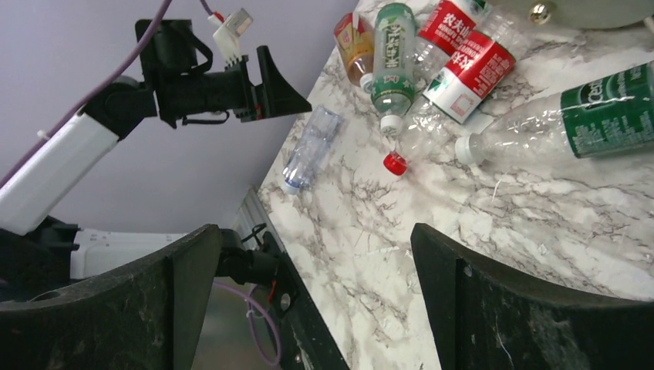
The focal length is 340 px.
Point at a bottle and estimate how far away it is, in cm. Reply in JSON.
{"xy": [591, 121], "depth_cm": 26.3}
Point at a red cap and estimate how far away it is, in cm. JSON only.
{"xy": [393, 161], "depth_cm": 44.5}
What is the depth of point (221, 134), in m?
0.80
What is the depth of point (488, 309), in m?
0.08
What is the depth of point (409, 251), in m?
0.43
